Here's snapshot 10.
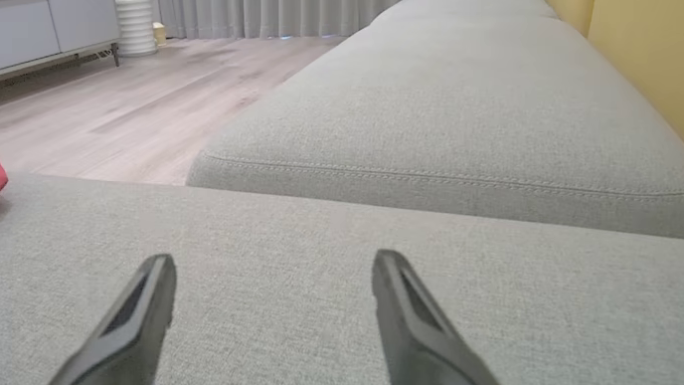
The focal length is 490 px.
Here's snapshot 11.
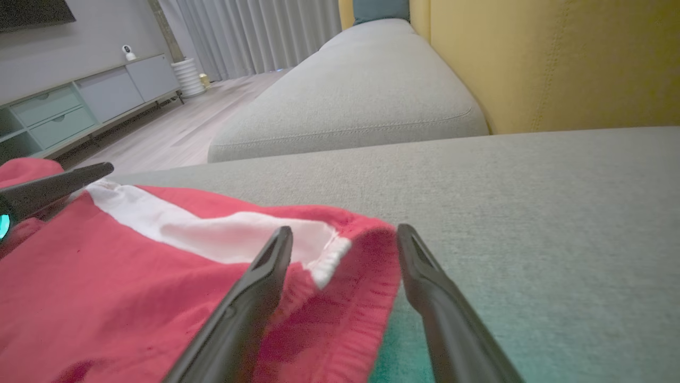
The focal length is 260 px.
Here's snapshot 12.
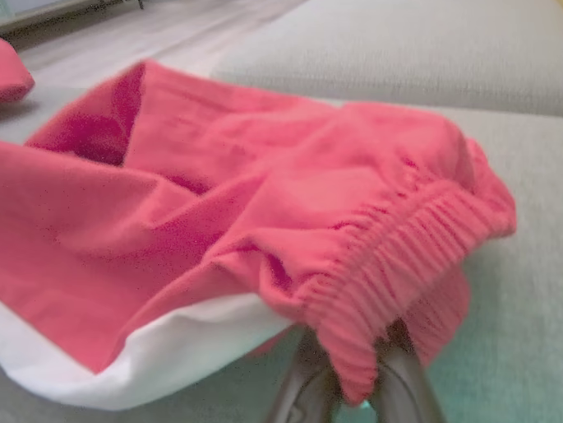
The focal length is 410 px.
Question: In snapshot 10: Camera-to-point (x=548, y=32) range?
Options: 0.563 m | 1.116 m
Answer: 1.116 m

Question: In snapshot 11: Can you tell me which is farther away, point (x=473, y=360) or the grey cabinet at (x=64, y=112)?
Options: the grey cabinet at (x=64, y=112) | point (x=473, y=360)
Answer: the grey cabinet at (x=64, y=112)

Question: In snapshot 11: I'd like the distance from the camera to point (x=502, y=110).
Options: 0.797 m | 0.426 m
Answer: 0.426 m

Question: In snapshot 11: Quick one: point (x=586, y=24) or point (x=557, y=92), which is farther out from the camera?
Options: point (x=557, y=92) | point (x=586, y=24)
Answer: point (x=557, y=92)

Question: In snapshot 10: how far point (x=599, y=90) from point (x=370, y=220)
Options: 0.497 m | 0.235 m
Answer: 0.497 m

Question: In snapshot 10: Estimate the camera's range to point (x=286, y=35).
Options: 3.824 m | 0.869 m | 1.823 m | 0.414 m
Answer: 3.824 m

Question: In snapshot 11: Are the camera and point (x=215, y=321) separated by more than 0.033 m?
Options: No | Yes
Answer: Yes

